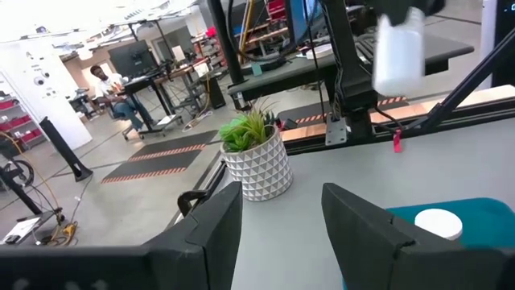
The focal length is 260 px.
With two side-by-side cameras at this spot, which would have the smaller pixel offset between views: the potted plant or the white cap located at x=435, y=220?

the potted plant

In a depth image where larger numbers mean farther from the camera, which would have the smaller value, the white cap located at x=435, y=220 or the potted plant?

the white cap

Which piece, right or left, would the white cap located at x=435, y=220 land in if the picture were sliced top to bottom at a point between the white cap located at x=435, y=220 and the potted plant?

right

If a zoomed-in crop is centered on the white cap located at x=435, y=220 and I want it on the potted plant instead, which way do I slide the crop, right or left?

left

